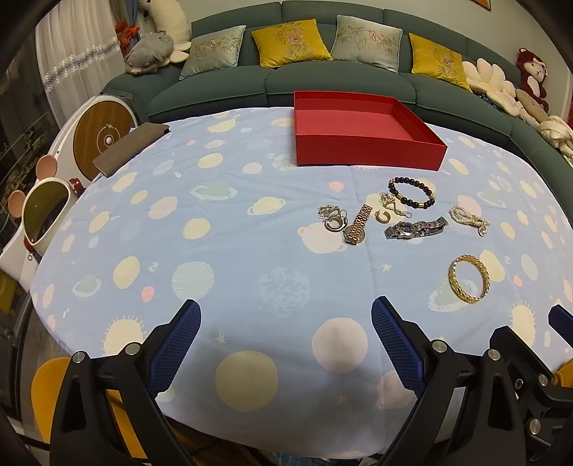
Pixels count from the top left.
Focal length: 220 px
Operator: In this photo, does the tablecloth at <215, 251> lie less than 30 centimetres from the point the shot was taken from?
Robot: yes
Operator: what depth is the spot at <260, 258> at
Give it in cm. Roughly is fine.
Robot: Roughly 22 centimetres from the viewpoint.
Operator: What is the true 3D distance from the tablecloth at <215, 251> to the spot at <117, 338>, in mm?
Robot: It's about 152 millimetres.
